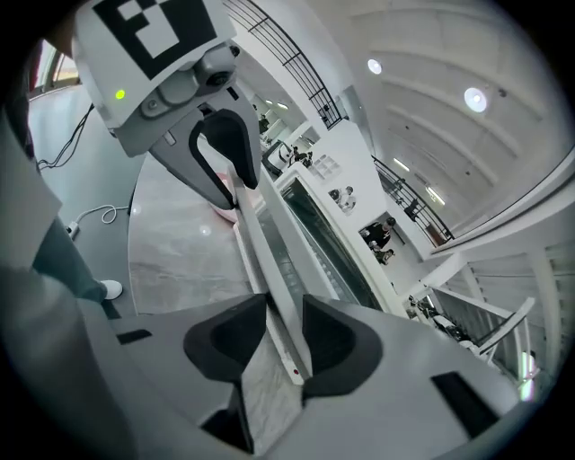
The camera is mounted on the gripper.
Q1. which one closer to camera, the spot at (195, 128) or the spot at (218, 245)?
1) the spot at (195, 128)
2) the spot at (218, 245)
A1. 1) the spot at (195, 128)

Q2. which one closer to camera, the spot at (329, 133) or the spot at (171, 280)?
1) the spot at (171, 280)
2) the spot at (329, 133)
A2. 1) the spot at (171, 280)

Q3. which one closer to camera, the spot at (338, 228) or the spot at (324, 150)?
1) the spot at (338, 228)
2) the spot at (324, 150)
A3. 1) the spot at (338, 228)

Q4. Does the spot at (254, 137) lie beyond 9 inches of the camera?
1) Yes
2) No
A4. 2) No

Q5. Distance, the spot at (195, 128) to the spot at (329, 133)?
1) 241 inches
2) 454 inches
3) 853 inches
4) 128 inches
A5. 1) 241 inches

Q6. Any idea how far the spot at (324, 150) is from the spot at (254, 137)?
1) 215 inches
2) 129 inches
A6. 1) 215 inches

